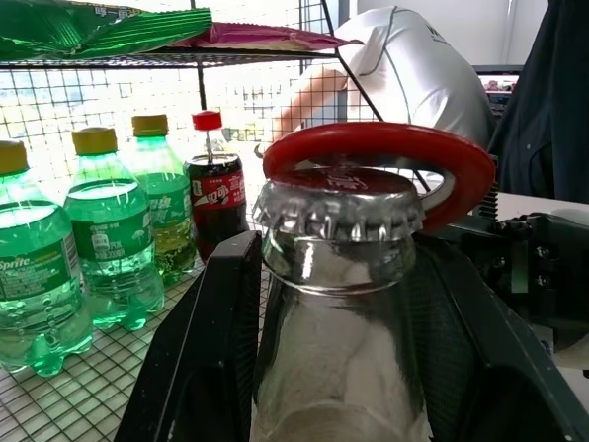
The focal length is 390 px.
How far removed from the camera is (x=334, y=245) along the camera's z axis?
0.234ft

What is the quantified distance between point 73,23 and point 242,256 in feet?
0.445

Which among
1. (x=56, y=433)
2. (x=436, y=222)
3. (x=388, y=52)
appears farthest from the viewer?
(x=388, y=52)

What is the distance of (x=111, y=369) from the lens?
0.900 feet

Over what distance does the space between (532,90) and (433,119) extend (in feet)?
0.652

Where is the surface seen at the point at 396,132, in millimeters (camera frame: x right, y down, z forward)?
(18, -16, 70)

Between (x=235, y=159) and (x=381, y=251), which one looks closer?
(x=381, y=251)

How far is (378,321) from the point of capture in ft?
0.249

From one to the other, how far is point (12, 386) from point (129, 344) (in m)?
0.076

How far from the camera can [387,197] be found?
68 mm

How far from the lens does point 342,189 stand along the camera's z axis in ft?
0.228

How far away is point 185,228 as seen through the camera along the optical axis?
366mm

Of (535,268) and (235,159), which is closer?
(535,268)

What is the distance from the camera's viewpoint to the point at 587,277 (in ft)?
0.398

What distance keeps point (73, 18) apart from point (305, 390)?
6.45 inches

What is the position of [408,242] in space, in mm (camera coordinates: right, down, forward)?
(22, 4, 75)

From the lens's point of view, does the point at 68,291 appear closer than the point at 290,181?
No

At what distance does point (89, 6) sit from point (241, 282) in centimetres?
15.3

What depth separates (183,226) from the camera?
36.4 centimetres

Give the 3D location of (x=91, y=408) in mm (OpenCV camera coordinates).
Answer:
(-127, 118, 242)

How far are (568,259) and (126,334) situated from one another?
30.0cm

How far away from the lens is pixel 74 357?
28.5 cm

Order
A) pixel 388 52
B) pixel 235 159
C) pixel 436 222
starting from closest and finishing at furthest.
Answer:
pixel 436 222 → pixel 235 159 → pixel 388 52
